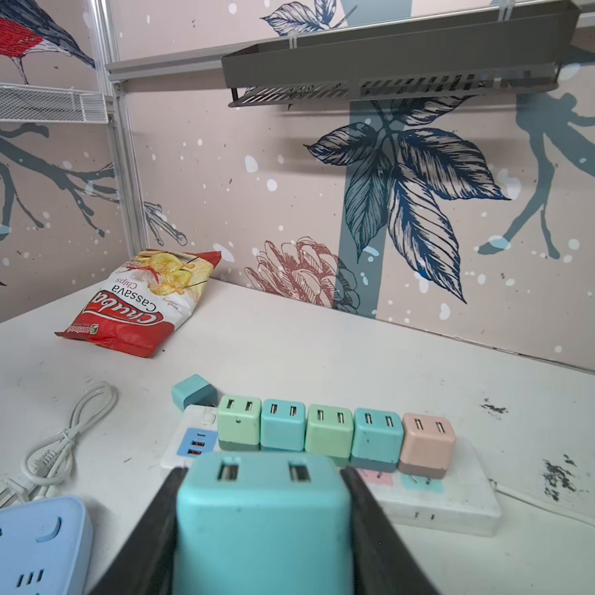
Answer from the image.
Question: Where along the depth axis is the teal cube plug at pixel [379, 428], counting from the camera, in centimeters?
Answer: 28.9 centimeters

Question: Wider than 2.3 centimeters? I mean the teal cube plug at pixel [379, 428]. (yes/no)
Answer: yes

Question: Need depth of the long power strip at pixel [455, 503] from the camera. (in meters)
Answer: 0.279 meters

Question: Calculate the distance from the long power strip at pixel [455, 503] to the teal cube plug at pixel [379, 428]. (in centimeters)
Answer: 8.2 centimeters

